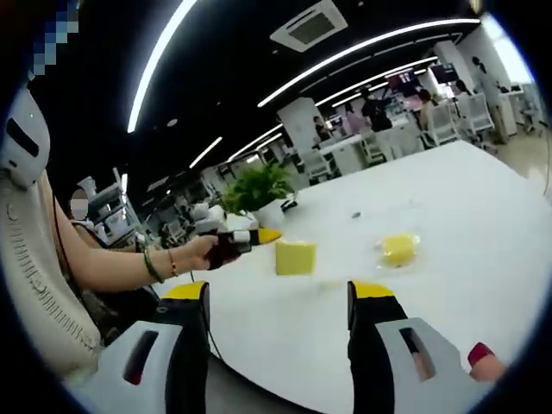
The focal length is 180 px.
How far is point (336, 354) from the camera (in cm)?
21.4
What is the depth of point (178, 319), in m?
0.063
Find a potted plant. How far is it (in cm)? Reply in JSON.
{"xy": [257, 193], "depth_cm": 82.0}
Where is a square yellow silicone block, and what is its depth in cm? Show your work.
Pixel: (296, 258)
Edges: (276, 257), (315, 257)
Apparent size = 315 − 276 = 39 px
Physical size ≈ 8.3 cm
Distance from the camera = focal length × physical size ÷ apparent size = 180 × 8.3 ÷ 39 = 38.3 cm
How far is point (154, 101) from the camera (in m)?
2.152
